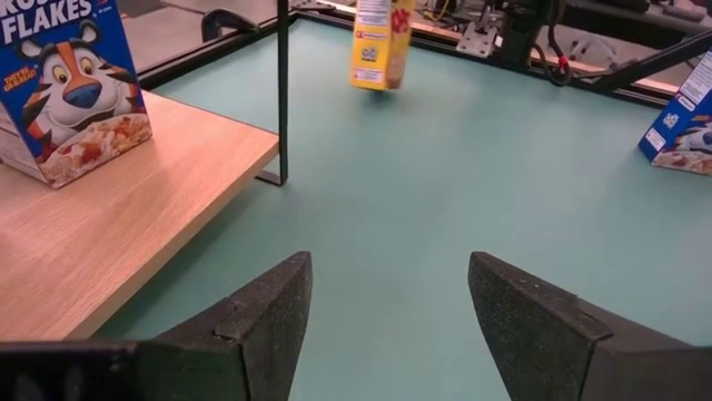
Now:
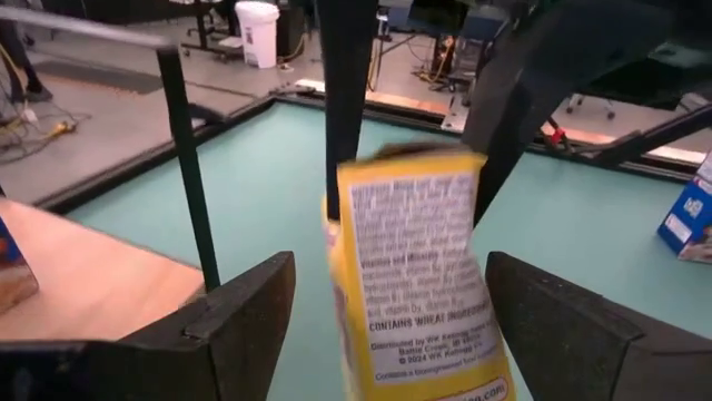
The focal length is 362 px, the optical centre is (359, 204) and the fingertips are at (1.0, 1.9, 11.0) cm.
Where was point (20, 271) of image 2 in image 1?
[143, 117]
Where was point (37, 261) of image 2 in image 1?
[150, 113]
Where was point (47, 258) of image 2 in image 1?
[154, 114]
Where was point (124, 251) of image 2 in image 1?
[208, 116]
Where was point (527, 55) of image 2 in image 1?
out of view
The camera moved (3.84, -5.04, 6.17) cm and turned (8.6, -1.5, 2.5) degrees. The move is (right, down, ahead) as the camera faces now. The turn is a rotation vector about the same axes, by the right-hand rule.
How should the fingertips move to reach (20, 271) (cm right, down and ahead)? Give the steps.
In image 1: (143, 117)
Lens distortion: small
Corrected for the turn = (143, 117) rotated by (-8.6, 1.5, -2.5) degrees = (158, 183)
Parallax in x = 158 - 20 = 138 px
Pixels from centre = 158 - 359 = -201 px
Depth = (focal length * move right - pixels from centre * move ahead) / parallax = (362 * 3.84 - (-201) * 6.17) / 138 = (1390.08 - (-1240.17)) / 138 = 2630.25 / 138 = 19.1 cm
Right of the camera ≈ -18.1 cm
Down from the camera ≈ 3.6 cm
Offset = (right, down, depth) - fingertips = (-18.1, 3.6, 19.1) - (1.0, 1.9, 11.0) = (-19.1, 1.7, 8.1) cm
Between the fingers? no
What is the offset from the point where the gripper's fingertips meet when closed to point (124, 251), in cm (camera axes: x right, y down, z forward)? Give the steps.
In image 1: (208, 116)
Lens distortion: small
Corrected for the turn = (208, 116) rotated by (-8.6, 1.5, -2.5) degrees = (220, 179)
Parallax in x = 220 - 124 = 96 px
Pixels from centre = 220 - 359 = -139 px
Depth = (focal length * move right - pixels from centre * move ahead) / parallax = (362 * 3.84 - (-139) * 6.17) / 96 = (1390.08 - (-857.63)) / 96 = 2247.71 / 96 = 23.4 cm
Right of the camera ≈ -15.4 cm
Down from the camera ≈ 3.1 cm
Offset = (right, down, depth) - fingertips = (-15.4, 3.1, 23.4) - (1.0, 1.9, 11.0) = (-16.4, 1.2, 12.4) cm
Between the fingers? no
